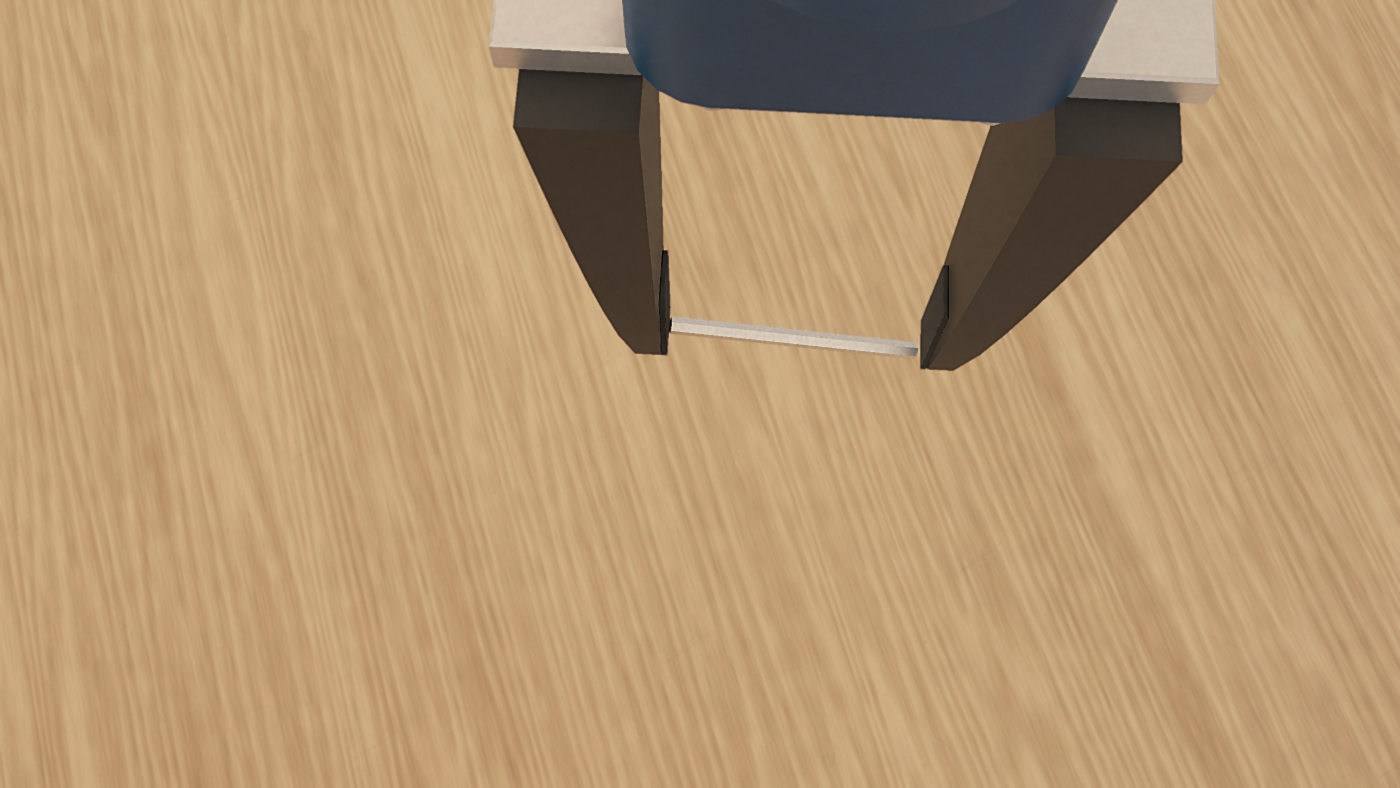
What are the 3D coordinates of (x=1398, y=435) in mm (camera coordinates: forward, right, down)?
(1464, 687, 41)

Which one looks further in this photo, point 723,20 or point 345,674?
point 345,674

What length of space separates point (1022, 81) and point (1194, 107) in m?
1.529

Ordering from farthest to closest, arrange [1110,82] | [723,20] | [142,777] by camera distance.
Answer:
[142,777]
[1110,82]
[723,20]

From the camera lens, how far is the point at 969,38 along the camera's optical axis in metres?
0.161

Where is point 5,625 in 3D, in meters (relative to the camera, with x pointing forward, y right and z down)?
(1.374, -0.641, 0.214)

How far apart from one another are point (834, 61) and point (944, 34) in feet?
0.043

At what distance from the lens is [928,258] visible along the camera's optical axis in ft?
4.997

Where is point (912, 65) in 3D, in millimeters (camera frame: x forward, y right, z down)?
(167, 24, -37)

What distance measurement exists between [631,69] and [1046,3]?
56 mm

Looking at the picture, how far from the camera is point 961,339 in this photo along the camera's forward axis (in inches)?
10.50

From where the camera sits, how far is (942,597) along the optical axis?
139.9 centimetres

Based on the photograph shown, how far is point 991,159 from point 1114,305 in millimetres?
1331

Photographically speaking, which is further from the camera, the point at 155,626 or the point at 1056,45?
the point at 155,626

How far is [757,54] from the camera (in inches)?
6.57

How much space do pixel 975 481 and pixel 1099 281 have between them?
0.256m

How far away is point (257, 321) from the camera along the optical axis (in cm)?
148.5

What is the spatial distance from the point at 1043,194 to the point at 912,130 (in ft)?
4.632

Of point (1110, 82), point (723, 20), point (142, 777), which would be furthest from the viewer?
point (142, 777)

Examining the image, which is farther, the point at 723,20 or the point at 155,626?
the point at 155,626

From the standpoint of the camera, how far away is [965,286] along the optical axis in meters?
0.251

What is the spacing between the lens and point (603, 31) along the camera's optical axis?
18.5cm

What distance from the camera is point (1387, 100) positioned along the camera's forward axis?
1599 millimetres
